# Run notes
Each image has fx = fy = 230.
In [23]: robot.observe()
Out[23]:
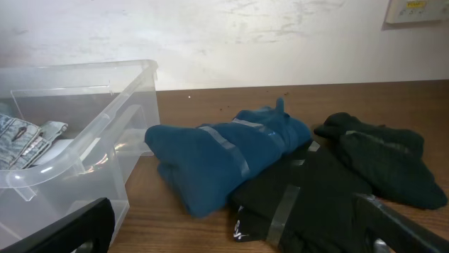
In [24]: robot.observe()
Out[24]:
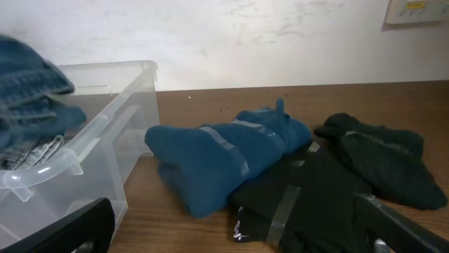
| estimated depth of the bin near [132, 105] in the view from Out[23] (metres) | 0.32 |
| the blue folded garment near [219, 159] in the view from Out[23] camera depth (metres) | 0.26 |
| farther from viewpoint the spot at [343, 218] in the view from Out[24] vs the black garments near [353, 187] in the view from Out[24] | black garments near [353, 187] in the view from Out[24] |
